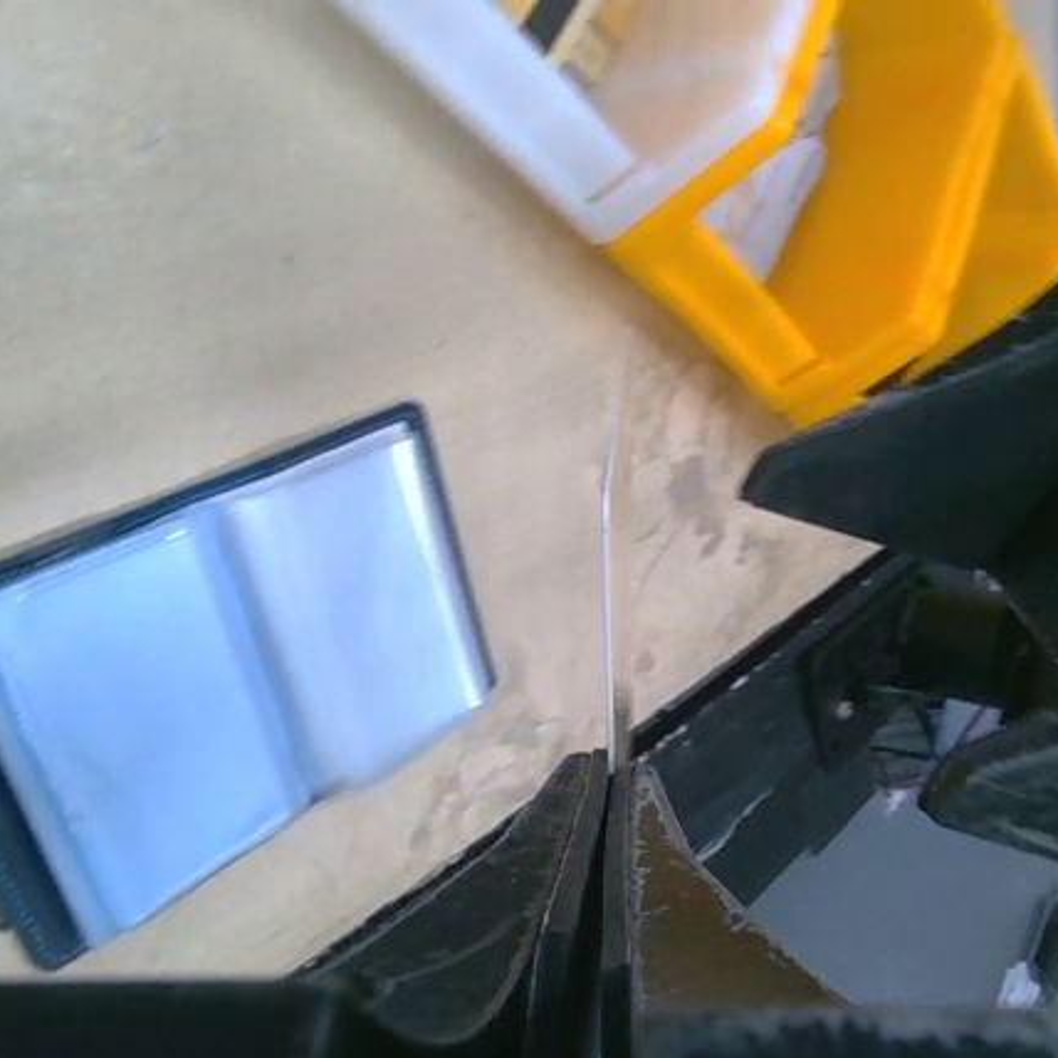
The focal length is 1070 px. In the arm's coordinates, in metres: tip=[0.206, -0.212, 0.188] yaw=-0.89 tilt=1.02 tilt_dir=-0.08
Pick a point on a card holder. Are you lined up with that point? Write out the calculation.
Card holder: pixel (181, 673)
Going straight down, the gripper lands at: (102, 616)
Error right in the image ≈ 0.019 m
Error up in the image ≈ -0.018 m
Image right, in the arm's axes = (cos(yaw), sin(yaw)) = (cos(-0.89), sin(-0.89)) = (0.629, -0.777)
Image up, in the arm's axes = (-sin(yaw), cos(yaw)) = (0.777, 0.629)
Move = error right × image right + error up × image up = 0.019 × (0.629, -0.777) + (-0.018) × (0.777, 0.629) = (-0.002, -0.026) m
New position = tip + move = (0.206, -0.212) + (-0.002, -0.026) = (0.204, -0.238) m
Length of the move = √((-0.002)² + (-0.026)²) = 0.026 m
Lined up (within 0.02 m)? 0.026 ≥ 0.02, so no
